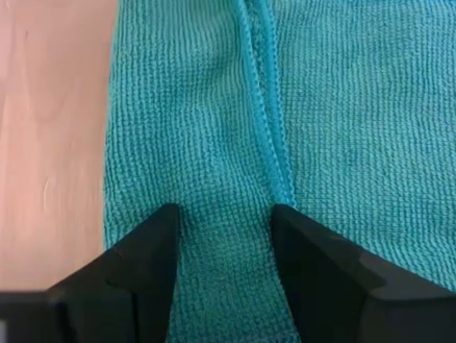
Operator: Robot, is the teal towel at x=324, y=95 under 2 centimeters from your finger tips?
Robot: No.
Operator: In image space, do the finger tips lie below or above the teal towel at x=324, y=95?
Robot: Below.
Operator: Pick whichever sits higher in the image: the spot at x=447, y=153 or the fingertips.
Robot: The spot at x=447, y=153.
